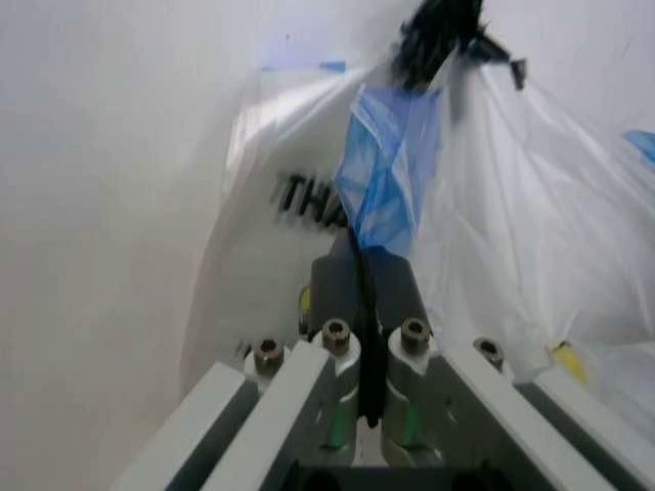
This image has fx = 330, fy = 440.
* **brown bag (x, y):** not in this picture
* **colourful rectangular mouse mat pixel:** not in frame
